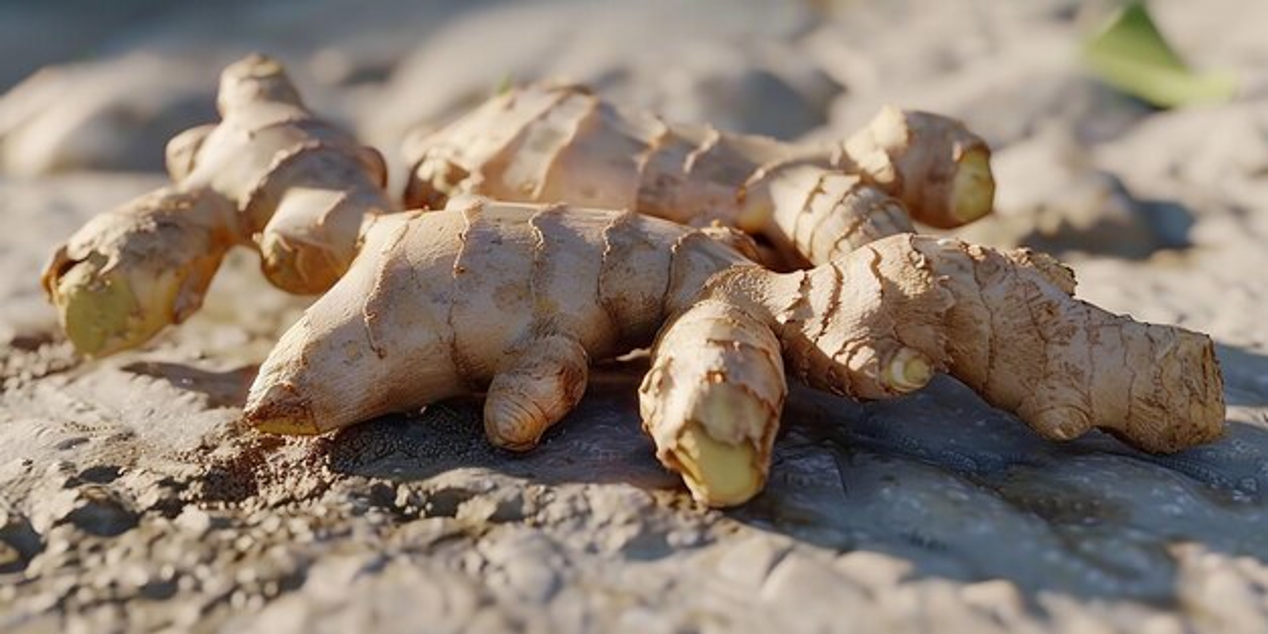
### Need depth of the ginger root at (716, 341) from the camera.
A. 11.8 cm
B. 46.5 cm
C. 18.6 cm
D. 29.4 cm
D

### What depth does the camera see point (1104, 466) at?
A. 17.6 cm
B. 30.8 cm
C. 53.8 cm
B

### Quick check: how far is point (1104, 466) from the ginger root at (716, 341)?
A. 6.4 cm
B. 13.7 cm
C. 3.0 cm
A

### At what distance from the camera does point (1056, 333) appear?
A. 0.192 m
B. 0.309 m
B

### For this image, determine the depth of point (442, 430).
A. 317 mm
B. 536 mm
A

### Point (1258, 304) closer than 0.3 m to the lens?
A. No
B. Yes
A

